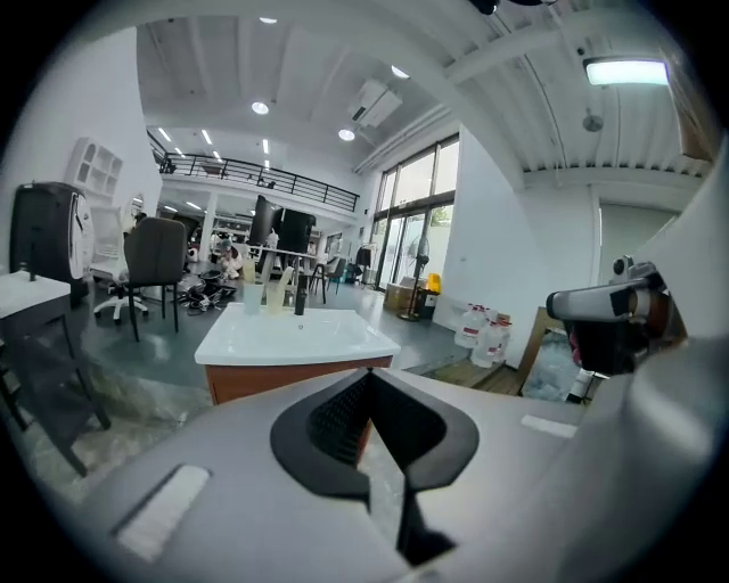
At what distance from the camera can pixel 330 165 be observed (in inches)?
228.10

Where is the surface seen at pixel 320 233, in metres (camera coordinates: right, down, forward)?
(-2.022, -2.421, 7.386)

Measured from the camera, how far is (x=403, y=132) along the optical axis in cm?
374.9

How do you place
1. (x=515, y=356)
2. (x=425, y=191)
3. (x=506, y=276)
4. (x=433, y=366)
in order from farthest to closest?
(x=425, y=191), (x=506, y=276), (x=515, y=356), (x=433, y=366)

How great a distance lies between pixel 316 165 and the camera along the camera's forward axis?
556.7cm

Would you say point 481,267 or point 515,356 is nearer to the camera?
point 515,356

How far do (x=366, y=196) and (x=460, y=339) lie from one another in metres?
5.992

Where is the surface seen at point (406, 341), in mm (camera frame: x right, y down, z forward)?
(465, 616, 1892)

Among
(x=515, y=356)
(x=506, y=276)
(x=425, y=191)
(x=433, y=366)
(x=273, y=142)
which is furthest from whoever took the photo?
(x=273, y=142)

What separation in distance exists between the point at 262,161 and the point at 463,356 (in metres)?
8.563

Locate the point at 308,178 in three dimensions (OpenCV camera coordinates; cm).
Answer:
(-211.6, -404.1, 551.3)

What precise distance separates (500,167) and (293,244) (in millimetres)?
2719

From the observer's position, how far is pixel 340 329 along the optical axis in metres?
0.641

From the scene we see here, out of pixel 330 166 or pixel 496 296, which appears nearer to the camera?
pixel 496 296

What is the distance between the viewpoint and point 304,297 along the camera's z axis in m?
0.691

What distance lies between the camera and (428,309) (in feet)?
9.866

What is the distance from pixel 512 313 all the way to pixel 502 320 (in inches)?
12.57

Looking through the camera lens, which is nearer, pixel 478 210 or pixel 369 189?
pixel 478 210

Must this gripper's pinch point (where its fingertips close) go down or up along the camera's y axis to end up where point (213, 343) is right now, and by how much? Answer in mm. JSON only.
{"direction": "down", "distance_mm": 87}

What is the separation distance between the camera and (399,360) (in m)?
1.429

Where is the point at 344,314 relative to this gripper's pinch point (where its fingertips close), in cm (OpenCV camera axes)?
(-11.1, 8.0, 71.6)

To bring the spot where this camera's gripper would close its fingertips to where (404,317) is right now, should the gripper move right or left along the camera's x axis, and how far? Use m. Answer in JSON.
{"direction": "right", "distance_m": 0.647}

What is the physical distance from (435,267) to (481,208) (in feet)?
5.043

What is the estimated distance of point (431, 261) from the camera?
3.755 meters

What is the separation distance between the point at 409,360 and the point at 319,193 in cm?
643.9

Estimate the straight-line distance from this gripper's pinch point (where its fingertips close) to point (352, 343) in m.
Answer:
0.463

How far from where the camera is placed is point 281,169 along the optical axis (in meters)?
5.211
